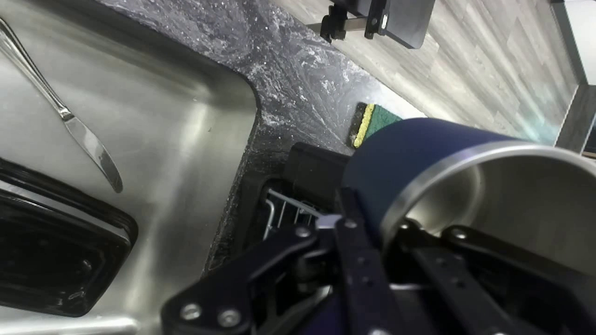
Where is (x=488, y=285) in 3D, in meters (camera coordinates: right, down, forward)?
(0.062, 0.038, 0.111)

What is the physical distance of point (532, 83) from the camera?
130.69 inches

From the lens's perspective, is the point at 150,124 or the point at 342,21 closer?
the point at 150,124

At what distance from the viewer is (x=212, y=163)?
472 millimetres

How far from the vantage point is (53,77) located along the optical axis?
1.249 feet

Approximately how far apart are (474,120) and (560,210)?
2960mm

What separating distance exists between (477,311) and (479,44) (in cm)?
294.1

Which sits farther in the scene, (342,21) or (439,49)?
(439,49)

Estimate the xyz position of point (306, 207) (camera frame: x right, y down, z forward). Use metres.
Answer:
(0.009, 0.037, 0.327)

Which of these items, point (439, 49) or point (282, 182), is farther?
point (439, 49)

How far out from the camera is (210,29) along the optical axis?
33.3cm

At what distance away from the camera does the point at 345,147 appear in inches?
20.07

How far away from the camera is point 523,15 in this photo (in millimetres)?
2836

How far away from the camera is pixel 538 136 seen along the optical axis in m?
3.808

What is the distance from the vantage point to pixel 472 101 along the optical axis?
267.3cm

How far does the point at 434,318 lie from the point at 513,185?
124 mm

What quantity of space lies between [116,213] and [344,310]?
17.42 inches
